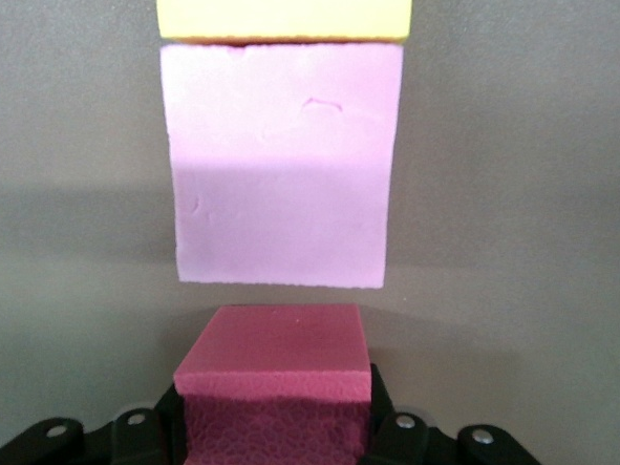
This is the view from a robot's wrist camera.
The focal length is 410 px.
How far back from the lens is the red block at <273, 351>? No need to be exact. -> Around 5 inches
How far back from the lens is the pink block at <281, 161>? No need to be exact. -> Around 4 inches
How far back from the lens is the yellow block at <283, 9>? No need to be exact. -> Around 4 inches
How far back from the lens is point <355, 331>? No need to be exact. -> Around 6 inches
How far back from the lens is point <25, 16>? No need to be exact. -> Around 6 inches
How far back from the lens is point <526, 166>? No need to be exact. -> Around 6 inches
